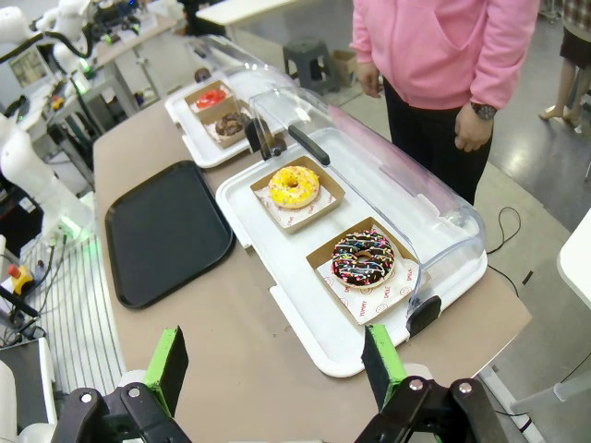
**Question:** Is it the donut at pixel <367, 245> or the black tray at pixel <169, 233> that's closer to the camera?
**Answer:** the donut

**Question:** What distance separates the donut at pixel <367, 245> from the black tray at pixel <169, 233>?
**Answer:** 40.9 cm

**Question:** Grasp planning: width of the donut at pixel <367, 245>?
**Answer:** 9.0 cm

